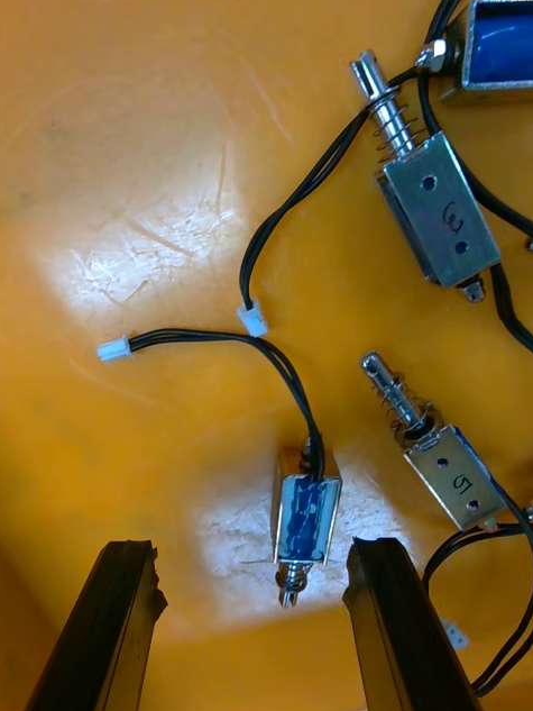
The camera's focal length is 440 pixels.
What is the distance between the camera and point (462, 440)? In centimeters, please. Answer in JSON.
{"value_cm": 11.0}

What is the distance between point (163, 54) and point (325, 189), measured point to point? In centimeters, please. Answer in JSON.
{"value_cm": 4.8}

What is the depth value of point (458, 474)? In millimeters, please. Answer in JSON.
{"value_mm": 111}

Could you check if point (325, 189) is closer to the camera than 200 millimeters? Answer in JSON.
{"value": true}

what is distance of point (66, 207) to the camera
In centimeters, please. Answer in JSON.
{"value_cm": 11.0}

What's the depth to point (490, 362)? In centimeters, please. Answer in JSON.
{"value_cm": 11.6}

